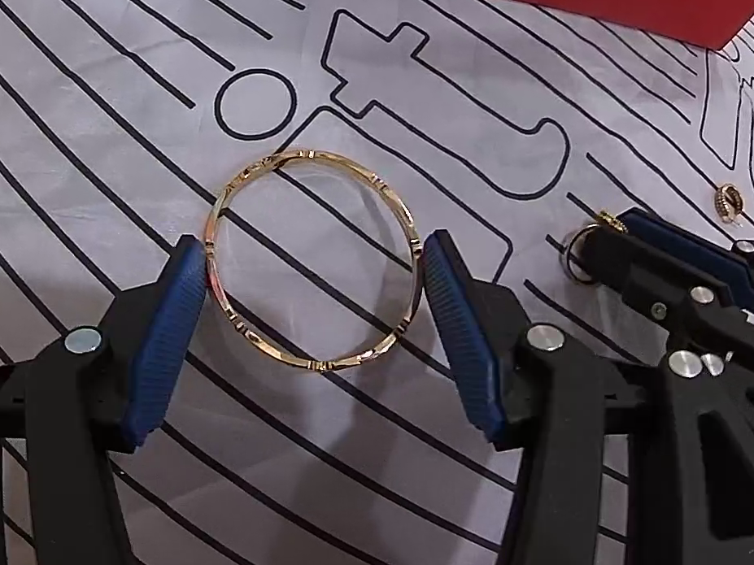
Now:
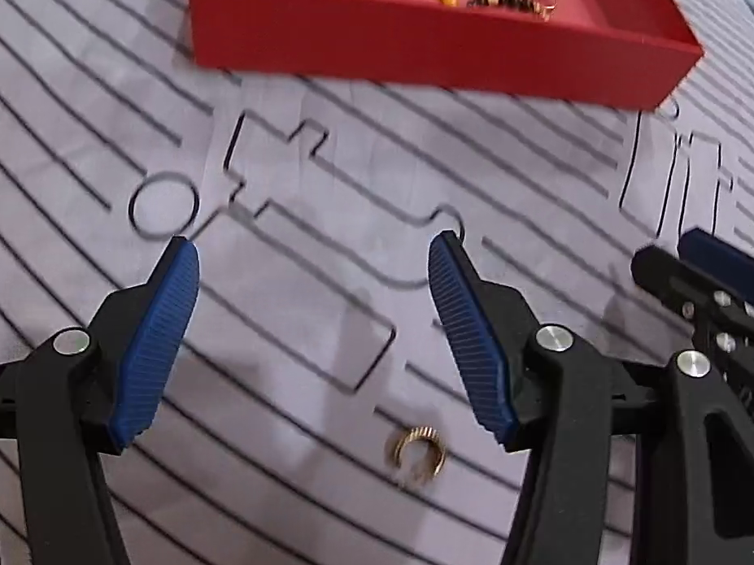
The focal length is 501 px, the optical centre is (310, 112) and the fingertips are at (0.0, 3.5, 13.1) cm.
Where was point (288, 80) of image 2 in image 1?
out of view
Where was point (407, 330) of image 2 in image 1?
[524, 245]
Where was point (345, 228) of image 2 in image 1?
[454, 132]
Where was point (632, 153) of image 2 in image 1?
[706, 87]
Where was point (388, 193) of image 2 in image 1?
[494, 100]
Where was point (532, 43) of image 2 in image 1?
out of view
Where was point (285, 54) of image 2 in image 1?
out of view
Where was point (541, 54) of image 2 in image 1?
out of view
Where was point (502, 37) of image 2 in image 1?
out of view
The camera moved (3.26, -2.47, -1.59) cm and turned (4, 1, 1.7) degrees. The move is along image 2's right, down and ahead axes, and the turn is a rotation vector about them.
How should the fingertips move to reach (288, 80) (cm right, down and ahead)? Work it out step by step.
In image 1: out of view, so can't triangulate
Depth ~ 21.1 cm
Right of the camera = (x - centre x) * depth / focal length = (288 - 310) * 21.1 / 501 = -0.9 cm
Down from the camera = (y - centre y) * depth / focal length = (80 - 112) * 21.1 / 501 = -1.3 cm
From the fingertips = (right, down, depth) - fingertips = (-0.9, -1.3, 21.1) - (0.0, 3.5, 13.1) = (-0.9, -4.8, 8.0) cm
If I closed now, would that point be between the fingertips? no
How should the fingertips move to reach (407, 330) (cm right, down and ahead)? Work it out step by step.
In image 1: (524, 245)
Lens distortion: too large to triangulate
Depth ~ 15.6 cm
Right of the camera ~ 3.3 cm
Down from the camera ~ 7.4 cm
From the fingertips = (right, down, depth) - fingertips = (3.3, 7.4, 15.6) - (0.0, 3.5, 13.1) = (3.3, 3.9, 2.5) cm
If I closed now, would that point be between the fingertips? no
